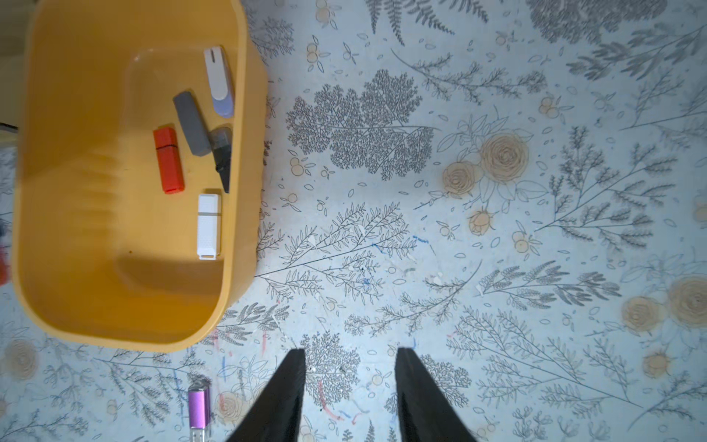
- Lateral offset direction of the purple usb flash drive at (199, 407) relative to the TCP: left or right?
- That's left.
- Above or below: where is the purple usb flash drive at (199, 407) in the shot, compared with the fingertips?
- The purple usb flash drive at (199, 407) appears below the fingertips in the shot.
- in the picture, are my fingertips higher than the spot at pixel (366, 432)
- Yep.
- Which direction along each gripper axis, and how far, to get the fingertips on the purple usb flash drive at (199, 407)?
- Move 13.8 cm left, 15.4 cm down and 6.7 cm forward.
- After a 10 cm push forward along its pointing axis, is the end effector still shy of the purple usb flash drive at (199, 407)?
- Nope.
